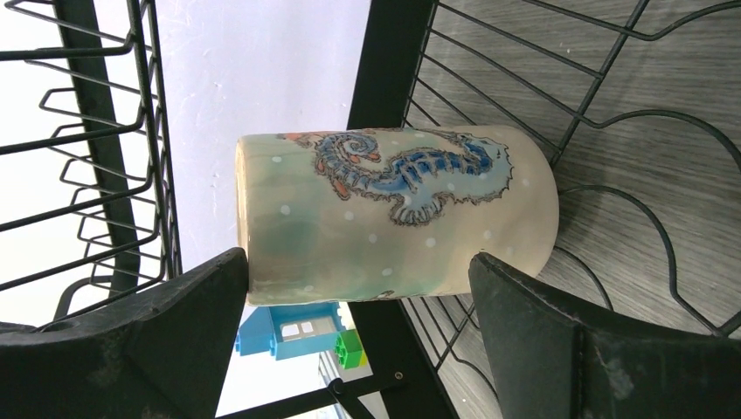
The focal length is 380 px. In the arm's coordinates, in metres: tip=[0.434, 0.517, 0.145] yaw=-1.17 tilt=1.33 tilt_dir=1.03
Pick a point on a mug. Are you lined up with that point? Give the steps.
Mug: at (374, 207)
Where the gripper would land, going straight down: (358, 259)
Offset right in the image ≈ 0.010 m
Offset up in the image ≈ 0.020 m
Image right, in the arm's axes = (cos(yaw), sin(yaw)) = (cos(-1.17), sin(-1.17)) = (0.390, -0.921)
Image up, in the arm's axes = (-sin(yaw), cos(yaw)) = (0.921, 0.390)
Move = offset right × image right + offset up × image up = 0.010 × (0.390, -0.921) + 0.020 × (0.921, 0.390) = (0.022, -0.001) m
Target = tip + move = (0.434, 0.517) + (0.022, -0.001) = (0.456, 0.516) m
Length of the move = √(0.022² + (-0.001)²) = 0.022 m
Lined up (within 0.02 m)? 0.022 ≥ 0.02, so no
